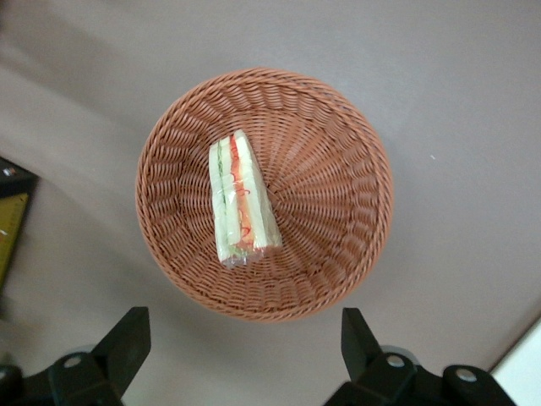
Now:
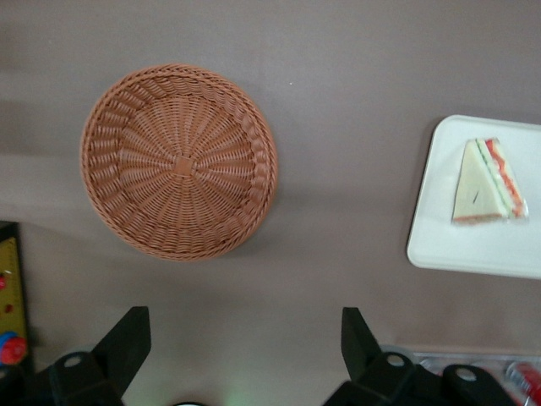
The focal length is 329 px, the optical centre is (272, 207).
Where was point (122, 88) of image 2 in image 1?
[238, 82]
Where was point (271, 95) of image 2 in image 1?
[403, 160]
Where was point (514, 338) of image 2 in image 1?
out of view
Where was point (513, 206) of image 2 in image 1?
out of view
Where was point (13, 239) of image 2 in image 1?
[25, 196]
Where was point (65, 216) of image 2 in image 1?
[96, 193]
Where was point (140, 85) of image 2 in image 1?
[259, 87]
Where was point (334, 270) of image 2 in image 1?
hidden
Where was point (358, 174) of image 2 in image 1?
[458, 291]
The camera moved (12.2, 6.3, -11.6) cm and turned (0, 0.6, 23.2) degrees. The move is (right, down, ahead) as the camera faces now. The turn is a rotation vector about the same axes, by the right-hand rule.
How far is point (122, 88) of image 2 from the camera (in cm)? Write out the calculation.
Match in image 1: (238, 82)
Lens distortion: small
Without the rotation = (238, 82) rotated by (0, -0.6, -23.2) degrees = (188, 106)
Shift in x = 188 - 122 = 66 px
Pixels from centre = 188 - 272 = -84 px
Depth = (focal length * move right - pixels from centre * move ahead) / shift = (329 * 12.2 - (-84) * (-11.6)) / 66 = (4013.8 - 974.4) / 66 = 3039.4 / 66 = 46.1 cm
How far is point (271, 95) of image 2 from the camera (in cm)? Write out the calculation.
Match in image 1: (403, 160)
Lens distortion: small
Without the rotation = (403, 160) rotated by (0, -0.6, -23.2) degrees = (370, 113)
Shift in x = 370 - 271 = 99 px
Pixels from centre = 370 - 272 = 98 px
Depth = (focal length * move right - pixels from centre * move ahead) / shift = (329 * 12.2 - 98 * (-11.6)) / 99 = (4013.8 - (-1136.8)) / 99 = 5150.6 / 99 = 52.0 cm
